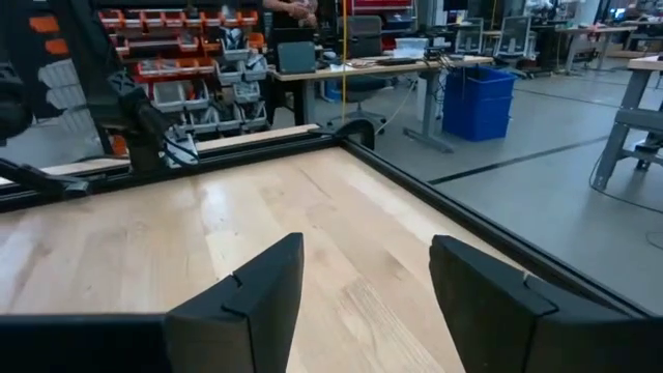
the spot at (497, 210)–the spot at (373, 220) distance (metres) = 1.9
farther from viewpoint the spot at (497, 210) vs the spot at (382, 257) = spot at (497, 210)
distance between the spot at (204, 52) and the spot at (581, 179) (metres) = 2.7
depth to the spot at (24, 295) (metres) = 0.3
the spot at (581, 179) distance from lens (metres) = 2.4
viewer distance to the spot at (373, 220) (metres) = 0.5
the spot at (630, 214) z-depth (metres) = 2.0
